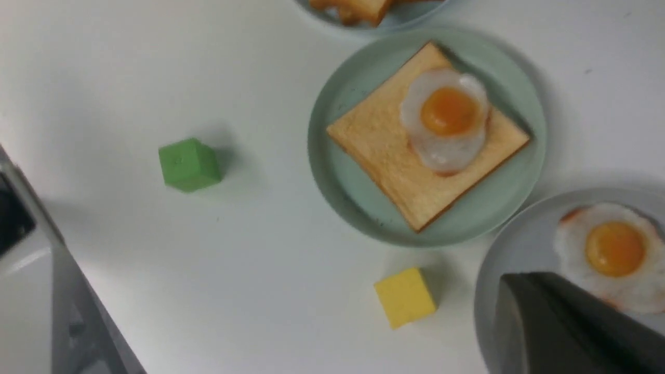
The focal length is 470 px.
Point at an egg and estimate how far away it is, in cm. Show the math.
Location: (444, 108)
Endpoints: (437, 173), (448, 68)
Span in pixels = sqrt((448 - 437)**2 + (173 - 68)**2) = 106 px
True span ~ 8.7 cm
Distance from the camera = focal length * true span / span in pixels = 470 * 8.7 / 106 = 38.6 cm
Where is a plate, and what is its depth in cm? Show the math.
Location: (486, 206)
Endpoints: (310, 164), (543, 112)
Span in pixels = sqrt((543 - 310)**2 + (164 - 112)**2) = 239 px
True span ~ 18.6 cm
Distance from the camera = focal length * true span / span in pixels = 470 * 18.6 / 239 = 36.6 cm
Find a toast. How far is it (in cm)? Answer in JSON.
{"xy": [368, 131], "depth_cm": 38.6}
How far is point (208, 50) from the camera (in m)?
0.459
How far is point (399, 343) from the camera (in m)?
0.361
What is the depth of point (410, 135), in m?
0.373
